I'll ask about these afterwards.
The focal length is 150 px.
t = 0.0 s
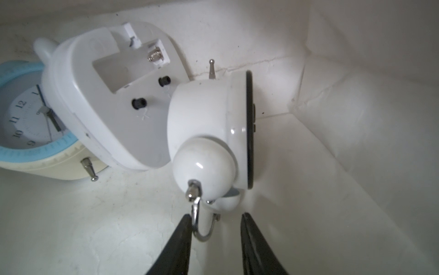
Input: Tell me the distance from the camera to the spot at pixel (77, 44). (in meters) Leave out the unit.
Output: 0.080
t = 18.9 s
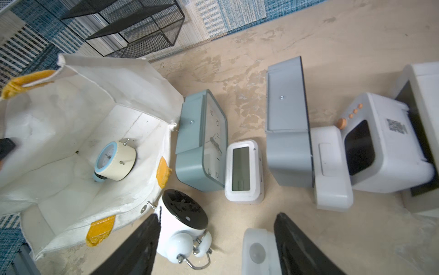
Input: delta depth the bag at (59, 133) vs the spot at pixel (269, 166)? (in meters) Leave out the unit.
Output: 0.127
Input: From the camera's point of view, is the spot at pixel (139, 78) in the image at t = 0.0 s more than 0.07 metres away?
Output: yes
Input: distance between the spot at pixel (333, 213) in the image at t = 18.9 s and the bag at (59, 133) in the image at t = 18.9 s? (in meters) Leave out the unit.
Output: 0.462
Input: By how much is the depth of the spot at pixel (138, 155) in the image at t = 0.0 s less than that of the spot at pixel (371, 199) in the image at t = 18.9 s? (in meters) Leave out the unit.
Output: 0.085
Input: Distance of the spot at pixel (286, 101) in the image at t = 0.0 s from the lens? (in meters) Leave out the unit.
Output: 0.149
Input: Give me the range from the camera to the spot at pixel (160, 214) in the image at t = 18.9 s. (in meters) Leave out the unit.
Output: 0.207
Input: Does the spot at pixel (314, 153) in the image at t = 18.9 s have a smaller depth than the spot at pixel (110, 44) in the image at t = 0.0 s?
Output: no
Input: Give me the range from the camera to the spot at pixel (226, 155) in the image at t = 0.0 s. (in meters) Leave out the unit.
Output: 0.077
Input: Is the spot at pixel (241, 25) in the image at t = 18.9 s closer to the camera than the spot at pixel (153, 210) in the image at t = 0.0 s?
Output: no
